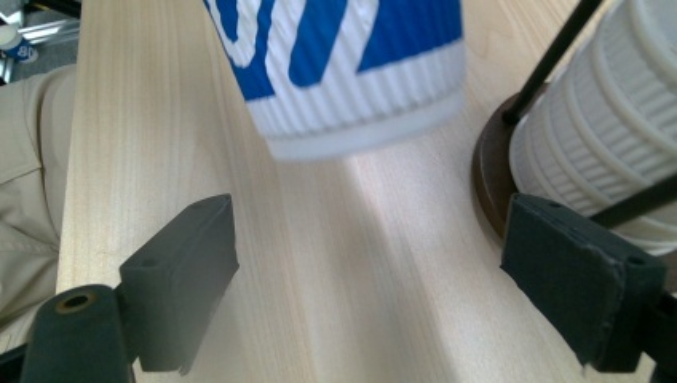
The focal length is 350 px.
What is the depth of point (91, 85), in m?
0.203
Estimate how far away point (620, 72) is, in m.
0.095
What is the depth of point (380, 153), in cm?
17.7
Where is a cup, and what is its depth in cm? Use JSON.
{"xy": [348, 66], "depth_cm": 6.7}
